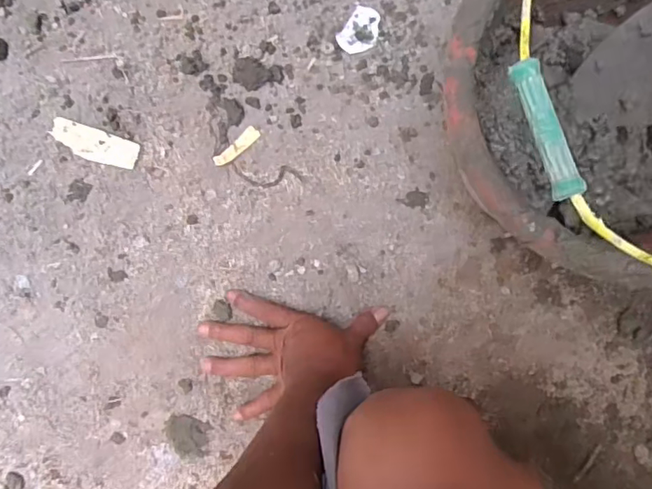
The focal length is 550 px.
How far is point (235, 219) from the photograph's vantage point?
593mm

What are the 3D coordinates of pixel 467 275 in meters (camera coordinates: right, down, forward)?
(0.149, 0.033, 0.583)

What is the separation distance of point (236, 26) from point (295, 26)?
6.7 centimetres

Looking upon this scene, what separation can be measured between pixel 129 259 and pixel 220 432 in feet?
0.672

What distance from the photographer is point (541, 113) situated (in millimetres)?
297

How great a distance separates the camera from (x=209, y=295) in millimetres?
579

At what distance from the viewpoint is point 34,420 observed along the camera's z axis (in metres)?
0.574

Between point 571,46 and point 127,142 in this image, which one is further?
point 127,142

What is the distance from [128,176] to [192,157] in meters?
0.072

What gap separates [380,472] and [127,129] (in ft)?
1.512

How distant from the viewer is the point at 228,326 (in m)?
0.568

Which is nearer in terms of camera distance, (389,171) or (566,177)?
(566,177)

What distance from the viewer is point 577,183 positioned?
11.46 inches

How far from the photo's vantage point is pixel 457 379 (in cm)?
57.5

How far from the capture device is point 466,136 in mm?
397

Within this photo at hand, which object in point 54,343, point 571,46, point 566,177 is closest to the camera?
point 566,177

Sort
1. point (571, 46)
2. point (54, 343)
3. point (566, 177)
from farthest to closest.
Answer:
point (54, 343), point (571, 46), point (566, 177)

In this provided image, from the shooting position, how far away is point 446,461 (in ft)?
1.042

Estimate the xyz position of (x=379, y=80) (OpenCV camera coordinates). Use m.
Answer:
(0.059, -0.179, 0.604)

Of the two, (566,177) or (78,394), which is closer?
(566,177)

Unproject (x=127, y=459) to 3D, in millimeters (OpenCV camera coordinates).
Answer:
(-205, 222, 565)

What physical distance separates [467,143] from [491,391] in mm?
293

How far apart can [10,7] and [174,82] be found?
8.39 inches
